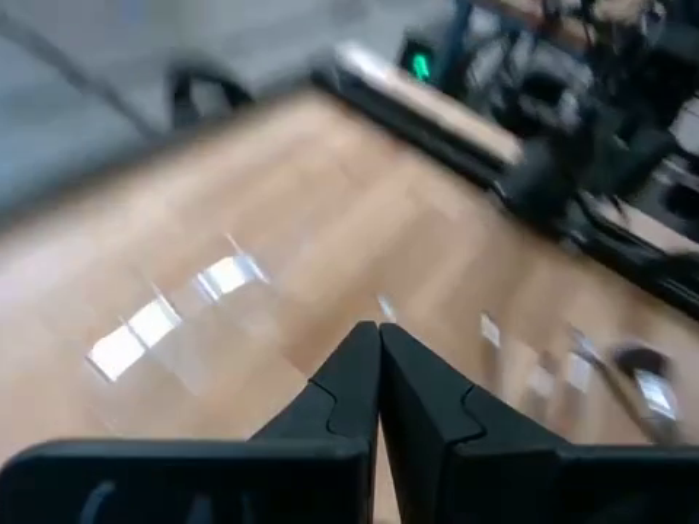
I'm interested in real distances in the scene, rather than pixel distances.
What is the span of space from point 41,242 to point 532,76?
439mm

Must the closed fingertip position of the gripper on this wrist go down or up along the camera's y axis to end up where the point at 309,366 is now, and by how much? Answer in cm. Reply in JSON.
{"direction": "down", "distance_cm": 6.4}

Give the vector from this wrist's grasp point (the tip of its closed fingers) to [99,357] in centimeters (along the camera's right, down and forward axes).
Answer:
(-18.8, 4.8, 22.5)

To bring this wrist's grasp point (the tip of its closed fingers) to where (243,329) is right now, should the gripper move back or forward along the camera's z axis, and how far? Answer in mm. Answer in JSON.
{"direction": "forward", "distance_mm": 275}

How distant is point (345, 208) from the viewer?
52.5 centimetres

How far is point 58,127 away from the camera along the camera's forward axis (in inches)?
63.84

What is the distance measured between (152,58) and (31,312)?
2.08 m

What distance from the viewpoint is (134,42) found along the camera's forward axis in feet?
6.99

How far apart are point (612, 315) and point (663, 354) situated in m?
0.06

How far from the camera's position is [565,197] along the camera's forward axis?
57.7 cm

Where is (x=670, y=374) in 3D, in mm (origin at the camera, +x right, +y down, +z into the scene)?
(336, 118, 494)

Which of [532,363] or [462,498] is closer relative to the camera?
[462,498]

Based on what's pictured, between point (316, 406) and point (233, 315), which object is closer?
point (316, 406)

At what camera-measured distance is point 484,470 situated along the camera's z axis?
0.167 feet

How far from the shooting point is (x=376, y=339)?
0.313 feet

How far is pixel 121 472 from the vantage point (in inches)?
1.34

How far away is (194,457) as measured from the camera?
1.34 inches

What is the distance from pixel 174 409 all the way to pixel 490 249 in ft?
1.25

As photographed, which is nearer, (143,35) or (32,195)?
(32,195)

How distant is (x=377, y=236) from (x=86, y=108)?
1674 mm

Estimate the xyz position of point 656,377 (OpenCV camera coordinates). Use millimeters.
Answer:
(305, 115, 470)

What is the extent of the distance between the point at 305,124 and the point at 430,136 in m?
0.17

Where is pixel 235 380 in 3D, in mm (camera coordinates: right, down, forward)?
(-86, 89, 353)

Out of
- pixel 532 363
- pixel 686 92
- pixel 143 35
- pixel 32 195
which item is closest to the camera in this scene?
pixel 686 92

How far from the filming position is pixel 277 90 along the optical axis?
62.6cm

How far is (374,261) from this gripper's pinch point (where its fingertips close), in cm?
37.4

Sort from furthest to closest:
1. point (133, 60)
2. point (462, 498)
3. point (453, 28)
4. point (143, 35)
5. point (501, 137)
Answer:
point (143, 35) → point (133, 60) → point (453, 28) → point (501, 137) → point (462, 498)
